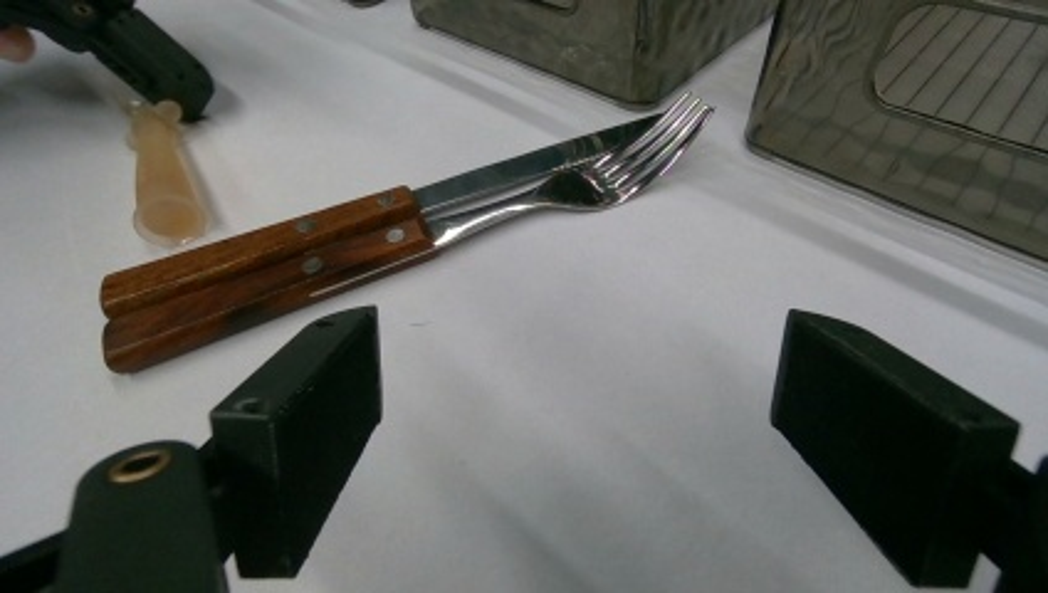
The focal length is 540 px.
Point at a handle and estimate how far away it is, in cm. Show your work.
Location: (186, 322)
Opposite edges: (104, 351), (429, 240)
Span in pixels = √((429 - 104)² + (351 - 240)²) = 343 px
Physical span ≈ 9.5 cm
Distance = focal length · physical span / span in pixels = 540 · 9.5 / 343 = 15.0 cm
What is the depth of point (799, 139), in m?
0.181
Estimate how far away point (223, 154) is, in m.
0.222
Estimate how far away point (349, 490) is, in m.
0.128
